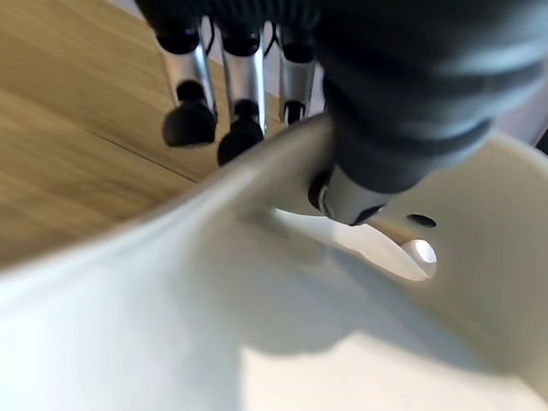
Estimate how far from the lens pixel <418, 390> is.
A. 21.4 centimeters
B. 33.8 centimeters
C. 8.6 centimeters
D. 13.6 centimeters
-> D
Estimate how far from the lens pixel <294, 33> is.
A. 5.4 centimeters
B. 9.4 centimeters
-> B
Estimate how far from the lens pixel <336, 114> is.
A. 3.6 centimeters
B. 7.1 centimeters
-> B
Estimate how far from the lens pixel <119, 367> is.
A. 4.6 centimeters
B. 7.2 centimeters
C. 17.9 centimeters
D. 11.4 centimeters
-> D
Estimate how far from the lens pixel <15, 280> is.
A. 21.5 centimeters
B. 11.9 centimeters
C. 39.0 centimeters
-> B
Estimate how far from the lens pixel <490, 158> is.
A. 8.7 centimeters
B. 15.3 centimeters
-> A
